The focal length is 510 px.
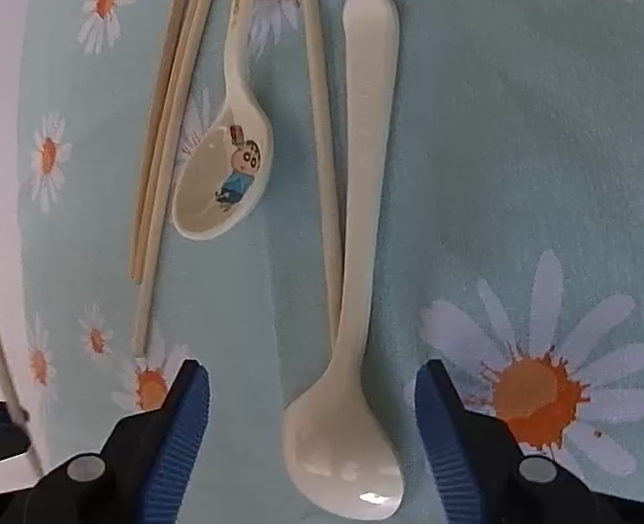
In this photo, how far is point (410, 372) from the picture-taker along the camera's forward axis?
134mm

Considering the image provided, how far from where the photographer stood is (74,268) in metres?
0.247

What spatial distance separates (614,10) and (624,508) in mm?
107

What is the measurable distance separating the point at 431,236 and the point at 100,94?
0.612 ft

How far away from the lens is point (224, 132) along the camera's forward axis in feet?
0.547

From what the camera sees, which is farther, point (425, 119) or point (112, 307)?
point (112, 307)

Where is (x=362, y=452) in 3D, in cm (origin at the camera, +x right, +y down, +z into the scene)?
(1.1, 5.2, 13.1)

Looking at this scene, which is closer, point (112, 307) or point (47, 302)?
point (112, 307)

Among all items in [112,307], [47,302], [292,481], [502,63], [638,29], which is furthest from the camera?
[47,302]

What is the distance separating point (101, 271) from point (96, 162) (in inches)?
2.11

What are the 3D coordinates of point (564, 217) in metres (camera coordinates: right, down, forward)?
(0.056, -0.010, 0.107)

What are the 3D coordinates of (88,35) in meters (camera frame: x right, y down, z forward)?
(-0.128, -0.124, 0.237)

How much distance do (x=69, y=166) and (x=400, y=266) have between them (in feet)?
0.661

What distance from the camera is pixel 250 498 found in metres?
0.173

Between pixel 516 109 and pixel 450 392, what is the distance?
0.223 feet

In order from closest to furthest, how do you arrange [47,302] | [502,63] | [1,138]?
[502,63]
[47,302]
[1,138]

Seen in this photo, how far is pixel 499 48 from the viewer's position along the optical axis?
0.113 metres

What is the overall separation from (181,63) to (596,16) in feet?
0.491

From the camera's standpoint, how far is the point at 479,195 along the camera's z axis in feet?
0.394

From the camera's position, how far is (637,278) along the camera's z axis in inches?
3.84

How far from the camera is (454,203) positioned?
0.124 m

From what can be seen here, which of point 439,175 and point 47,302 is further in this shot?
point 47,302

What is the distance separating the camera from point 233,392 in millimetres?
175
